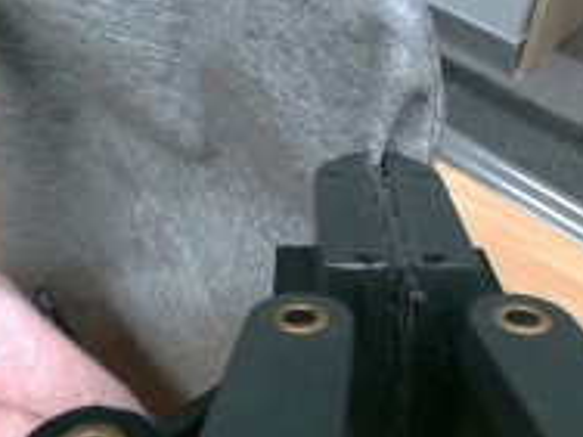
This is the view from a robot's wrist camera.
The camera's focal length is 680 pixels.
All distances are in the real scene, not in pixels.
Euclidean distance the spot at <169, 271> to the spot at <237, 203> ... 0.04 meters
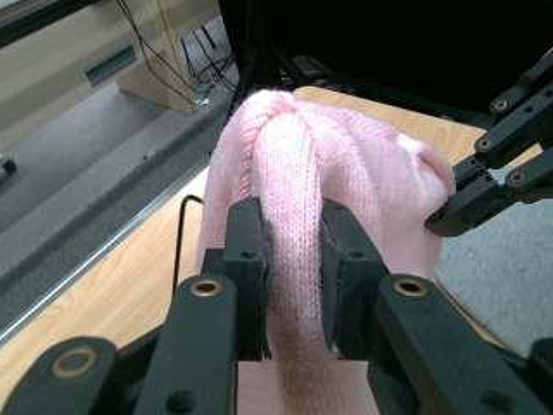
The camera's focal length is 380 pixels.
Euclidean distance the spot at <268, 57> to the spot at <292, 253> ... 1.49 meters
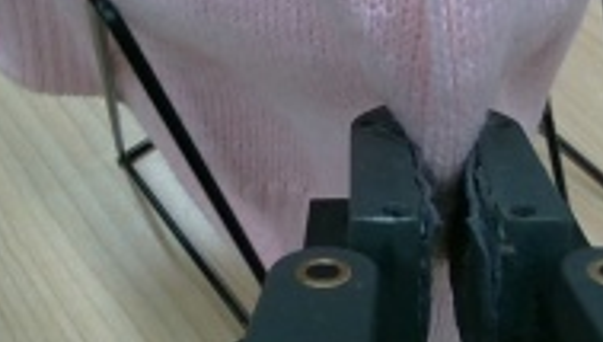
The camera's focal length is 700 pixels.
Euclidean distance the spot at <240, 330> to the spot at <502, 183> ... 0.21 meters
